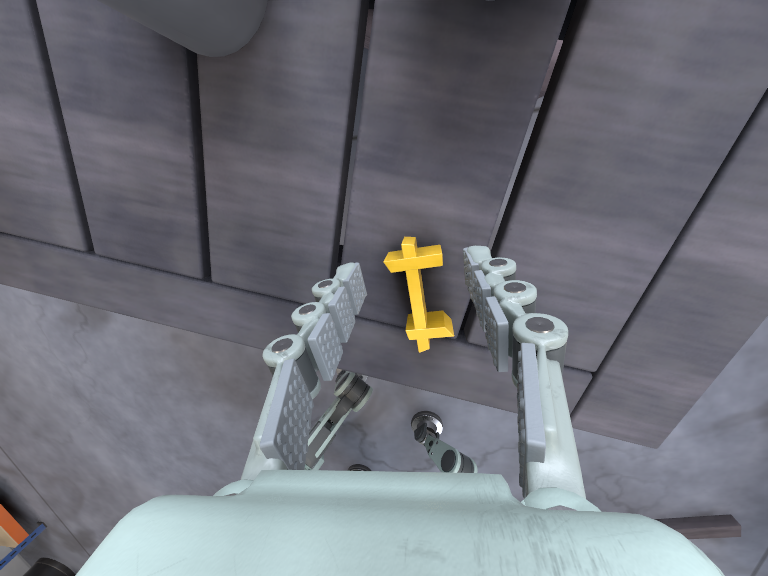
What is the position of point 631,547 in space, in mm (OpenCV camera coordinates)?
(27, 28, 30)

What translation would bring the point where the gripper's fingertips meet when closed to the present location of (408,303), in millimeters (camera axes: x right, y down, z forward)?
(4, 13, 63)

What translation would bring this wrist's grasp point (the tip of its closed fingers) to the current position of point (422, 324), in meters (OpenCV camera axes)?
(0.012, 0.025, 0.039)

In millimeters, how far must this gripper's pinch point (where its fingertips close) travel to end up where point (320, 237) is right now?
89

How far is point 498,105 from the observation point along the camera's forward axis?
159 mm

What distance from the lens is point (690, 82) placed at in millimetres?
143

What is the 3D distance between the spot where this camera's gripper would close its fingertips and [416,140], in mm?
93

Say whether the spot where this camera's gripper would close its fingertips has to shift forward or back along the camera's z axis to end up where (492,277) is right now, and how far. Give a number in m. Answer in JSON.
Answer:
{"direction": "back", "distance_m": 0.031}

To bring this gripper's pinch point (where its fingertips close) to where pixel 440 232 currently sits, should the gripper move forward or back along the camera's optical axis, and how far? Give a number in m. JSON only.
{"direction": "forward", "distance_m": 0.040}

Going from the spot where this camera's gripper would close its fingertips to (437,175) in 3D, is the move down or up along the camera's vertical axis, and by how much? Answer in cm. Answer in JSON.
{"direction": "up", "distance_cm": 7.1}

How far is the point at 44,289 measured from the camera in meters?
0.260

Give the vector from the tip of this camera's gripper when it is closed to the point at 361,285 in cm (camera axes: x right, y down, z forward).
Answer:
(-2.8, -0.1, 1.7)

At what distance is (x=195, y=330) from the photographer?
25.2 cm

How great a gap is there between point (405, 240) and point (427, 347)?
7.5 cm

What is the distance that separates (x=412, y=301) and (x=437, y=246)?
0.041 metres

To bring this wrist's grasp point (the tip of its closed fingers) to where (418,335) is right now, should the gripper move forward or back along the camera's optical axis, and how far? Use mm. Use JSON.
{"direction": "forward", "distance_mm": 42}

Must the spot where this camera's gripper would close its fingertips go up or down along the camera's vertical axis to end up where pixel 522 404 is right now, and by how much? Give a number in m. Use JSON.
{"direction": "down", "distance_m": 0.028}

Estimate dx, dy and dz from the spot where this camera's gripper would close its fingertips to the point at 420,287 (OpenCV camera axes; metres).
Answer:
(0.009, 0.000, 0.030)

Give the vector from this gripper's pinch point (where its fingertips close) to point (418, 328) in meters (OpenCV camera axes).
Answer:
(0.009, 0.028, 0.040)
